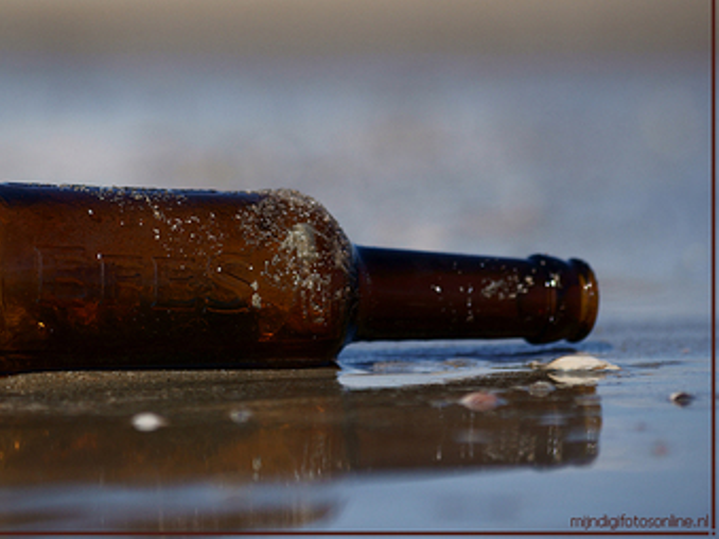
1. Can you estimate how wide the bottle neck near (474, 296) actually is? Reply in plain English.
That'd be about 2.6cm.
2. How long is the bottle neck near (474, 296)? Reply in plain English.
7.7cm, roughly.
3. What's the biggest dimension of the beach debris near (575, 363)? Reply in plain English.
It's 2.8cm long.
